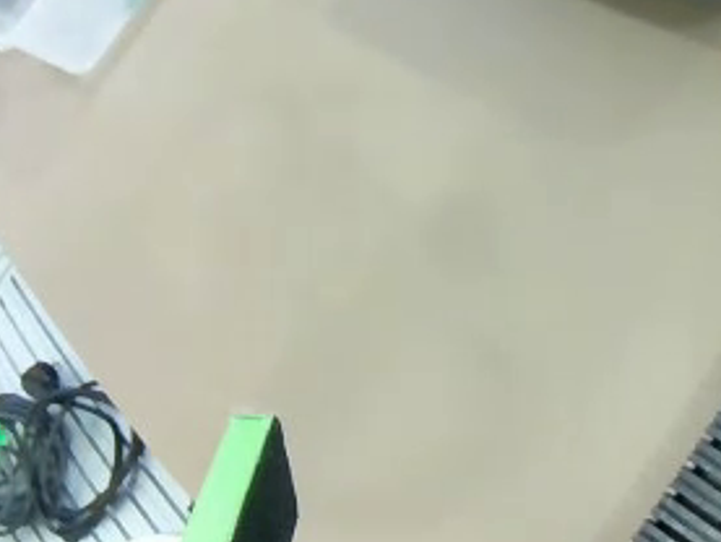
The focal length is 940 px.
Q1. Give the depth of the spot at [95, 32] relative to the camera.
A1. 83.3 cm.

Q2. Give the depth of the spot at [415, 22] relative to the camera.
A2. 64.8 cm.

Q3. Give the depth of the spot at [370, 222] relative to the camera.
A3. 61.3 cm.

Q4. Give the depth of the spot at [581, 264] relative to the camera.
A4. 51.7 cm.

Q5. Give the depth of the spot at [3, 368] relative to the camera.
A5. 103.4 cm.

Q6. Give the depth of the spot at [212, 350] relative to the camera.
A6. 66.0 cm.

